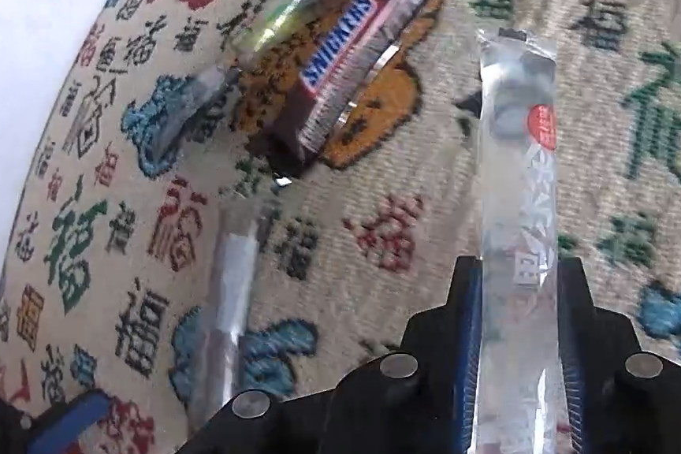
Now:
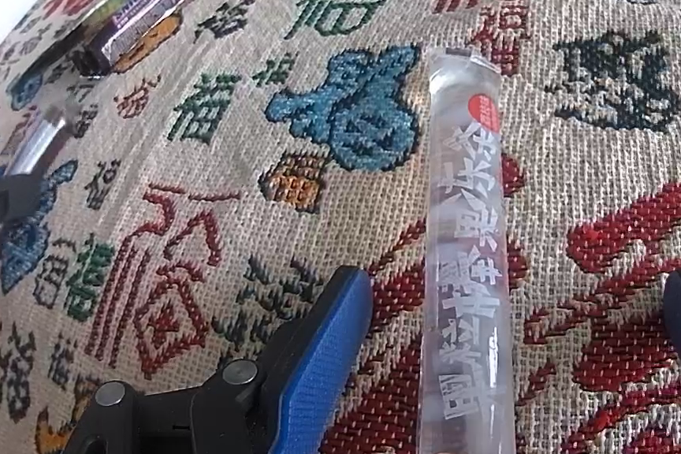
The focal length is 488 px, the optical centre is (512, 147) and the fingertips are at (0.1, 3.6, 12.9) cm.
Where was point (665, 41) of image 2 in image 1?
out of view
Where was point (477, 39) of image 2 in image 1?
out of view
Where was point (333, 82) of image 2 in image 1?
out of view
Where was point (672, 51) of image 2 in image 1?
out of view
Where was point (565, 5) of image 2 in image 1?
out of view
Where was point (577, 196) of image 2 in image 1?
out of view
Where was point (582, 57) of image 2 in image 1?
out of view
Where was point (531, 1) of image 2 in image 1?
out of view
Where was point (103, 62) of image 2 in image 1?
[302, 154]
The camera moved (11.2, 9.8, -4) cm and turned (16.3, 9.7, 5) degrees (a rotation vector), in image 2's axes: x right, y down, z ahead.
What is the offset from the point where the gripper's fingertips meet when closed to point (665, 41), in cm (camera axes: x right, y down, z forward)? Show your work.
Same point in image 1: out of view, so can't triangulate
Estimated depth ≈ 16.9 cm
Right of the camera ≈ 5.6 cm
Down from the camera ≈ -3.9 cm
From the fingertips = (right, down, depth) - fingertips = (5.6, -3.9, 16.9) - (0.1, 3.6, 12.9) = (5.5, -7.5, 4.0) cm
Between the fingers? no
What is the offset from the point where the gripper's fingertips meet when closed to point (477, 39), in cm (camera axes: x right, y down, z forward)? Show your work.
Same point in image 1: out of view, so can't triangulate
Estimated depth ≈ 17.7 cm
Right of the camera = (x - centre x) × depth / focal length = (477 - 512) × 17.7 / 488 = -1.3 cm
Down from the camera = (y - centre y) × depth / focal length = (39 - 147) × 17.7 / 488 = -3.9 cm
From the fingertips = (right, down, depth) - fingertips = (-1.3, -3.9, 17.7) - (0.1, 3.6, 12.9) = (-1.4, -7.5, 4.8) cm
Between the fingers? no
